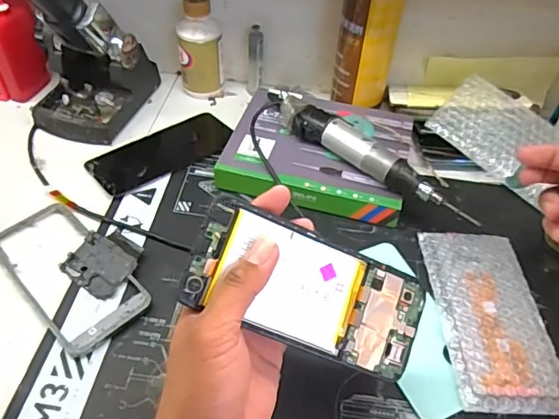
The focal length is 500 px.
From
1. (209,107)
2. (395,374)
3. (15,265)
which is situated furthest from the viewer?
(209,107)

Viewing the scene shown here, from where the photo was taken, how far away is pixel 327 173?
0.511m

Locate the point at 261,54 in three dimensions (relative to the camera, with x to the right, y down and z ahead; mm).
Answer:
(-22, -190, 611)

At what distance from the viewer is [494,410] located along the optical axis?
0.376 m

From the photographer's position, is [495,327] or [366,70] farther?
[366,70]

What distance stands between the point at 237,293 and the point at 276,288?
0.035 metres

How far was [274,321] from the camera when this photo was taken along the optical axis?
0.313 m

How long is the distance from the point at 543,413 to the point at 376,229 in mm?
210

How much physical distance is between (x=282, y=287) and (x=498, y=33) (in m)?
0.437

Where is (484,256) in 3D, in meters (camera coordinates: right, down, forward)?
(0.194, 0.045, 0.471)

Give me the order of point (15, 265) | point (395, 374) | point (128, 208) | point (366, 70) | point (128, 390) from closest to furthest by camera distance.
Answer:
point (395, 374) → point (128, 390) → point (15, 265) → point (128, 208) → point (366, 70)

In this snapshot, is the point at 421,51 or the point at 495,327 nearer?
the point at 495,327

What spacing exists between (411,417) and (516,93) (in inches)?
15.68

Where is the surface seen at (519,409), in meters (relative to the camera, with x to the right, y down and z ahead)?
(0.182, 0.151, 0.378)

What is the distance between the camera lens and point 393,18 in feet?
1.722

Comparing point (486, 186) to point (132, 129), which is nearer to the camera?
point (486, 186)

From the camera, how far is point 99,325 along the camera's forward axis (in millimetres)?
412

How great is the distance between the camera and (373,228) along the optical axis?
503 millimetres

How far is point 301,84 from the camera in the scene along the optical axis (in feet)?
2.164

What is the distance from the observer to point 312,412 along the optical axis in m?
0.379

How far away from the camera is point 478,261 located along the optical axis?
46.6cm

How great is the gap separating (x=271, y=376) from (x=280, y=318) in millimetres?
47

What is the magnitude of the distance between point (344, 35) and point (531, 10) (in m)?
0.208
